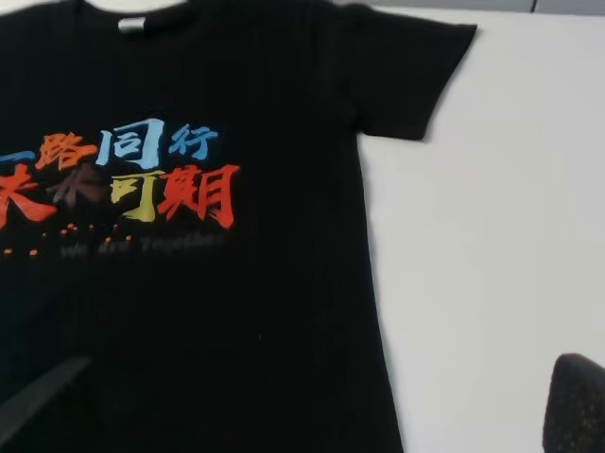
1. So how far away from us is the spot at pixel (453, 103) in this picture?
53 centimeters
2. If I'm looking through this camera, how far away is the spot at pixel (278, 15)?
61 centimeters
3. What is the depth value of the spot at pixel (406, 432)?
36 centimeters
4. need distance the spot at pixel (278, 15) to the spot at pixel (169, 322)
36 centimeters
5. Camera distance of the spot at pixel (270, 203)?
47 centimeters
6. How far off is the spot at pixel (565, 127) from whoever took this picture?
50 centimeters
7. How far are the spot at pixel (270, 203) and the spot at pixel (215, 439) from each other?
19 centimeters
